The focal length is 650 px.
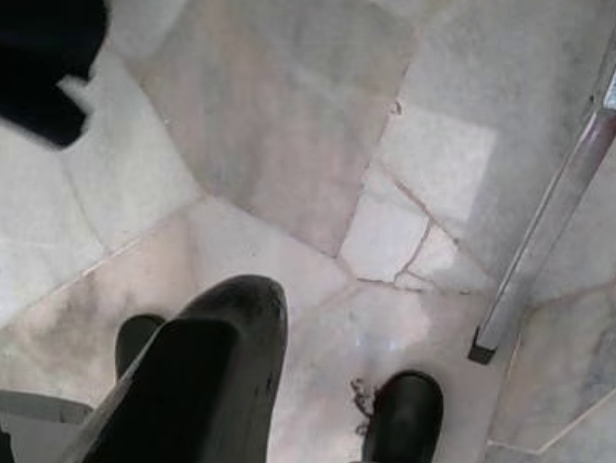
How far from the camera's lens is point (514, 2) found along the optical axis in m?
0.651

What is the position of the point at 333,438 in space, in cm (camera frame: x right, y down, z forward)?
(2.6, 21.6, 66.6)

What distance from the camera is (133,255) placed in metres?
0.721

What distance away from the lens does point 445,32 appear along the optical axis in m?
0.665

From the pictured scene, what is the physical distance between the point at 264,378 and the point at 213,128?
0.643 metres

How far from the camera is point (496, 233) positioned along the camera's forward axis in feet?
2.107

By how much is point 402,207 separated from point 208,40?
0.273 meters

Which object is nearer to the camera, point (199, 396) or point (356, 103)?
point (199, 396)

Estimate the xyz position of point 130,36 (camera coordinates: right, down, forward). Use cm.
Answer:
(-19.0, -20.9, 73.7)

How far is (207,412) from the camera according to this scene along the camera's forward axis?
64 millimetres

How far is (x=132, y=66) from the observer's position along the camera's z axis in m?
0.734

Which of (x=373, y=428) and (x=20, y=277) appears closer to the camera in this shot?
(x=373, y=428)

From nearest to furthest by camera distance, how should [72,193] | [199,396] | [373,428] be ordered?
1. [199,396]
2. [373,428]
3. [72,193]

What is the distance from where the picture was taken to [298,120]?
2.274 ft

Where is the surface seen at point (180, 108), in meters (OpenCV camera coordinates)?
(-0.136, -0.130, 0.720)

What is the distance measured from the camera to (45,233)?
744 millimetres

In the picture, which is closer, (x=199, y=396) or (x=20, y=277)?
(x=199, y=396)

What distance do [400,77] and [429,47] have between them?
0.138 feet

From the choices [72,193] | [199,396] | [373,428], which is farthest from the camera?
[72,193]

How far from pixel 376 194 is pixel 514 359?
0.218 m

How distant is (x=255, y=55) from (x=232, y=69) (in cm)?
2.8

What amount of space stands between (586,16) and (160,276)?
1.681 feet

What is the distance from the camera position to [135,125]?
2.393ft
